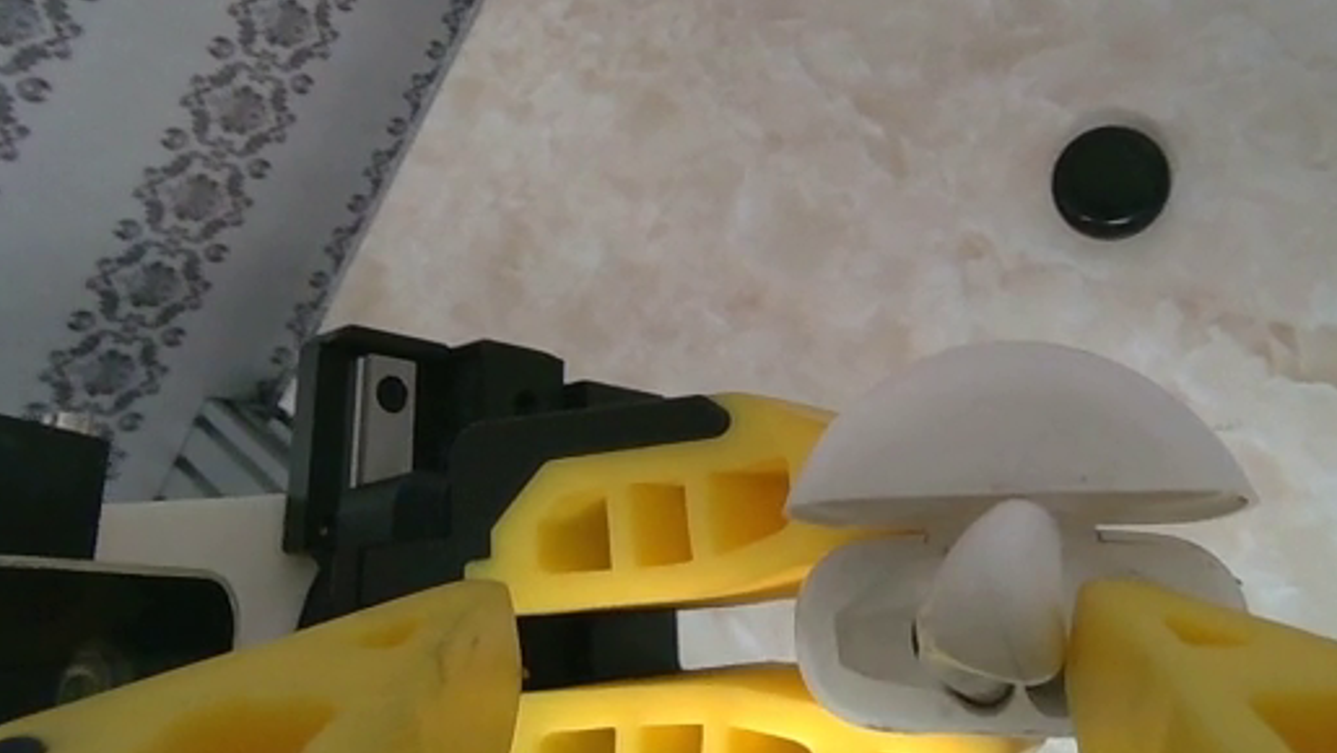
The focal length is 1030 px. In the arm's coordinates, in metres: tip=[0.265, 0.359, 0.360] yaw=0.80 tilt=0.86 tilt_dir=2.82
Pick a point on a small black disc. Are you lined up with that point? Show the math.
Small black disc: pixel (1112, 177)
Going straight down, the gripper lands at: (858, 622)
Gap right in the picture ~ -0.014 m, ignoring height (the point only appears right of the landing spot because of the viewpoint)
Gap up in the picture ~ 0.159 m
Picture right, in the arm's axes = (cos(yaw), sin(yaw)) = (cos(0.80), sin(0.80)) = (0.697, 0.717)
Picture up, in the arm's axes = (-sin(yaw), cos(yaw)) = (-0.717, 0.697)
Move = gap right * picture right + gap up * picture up = -0.014 * (0.697, 0.717) + 0.159 * (-0.717, 0.697) = (-0.124, 0.101) m
New position = tip + move = (0.265, 0.359) + (-0.124, 0.101) = (0.141, 0.460) m
Distance to move = sqrt((-0.124)**2 + 0.101**2) = 0.160 m
Lined up (within 0.02 m)? 0.160 >= 0.02, so no
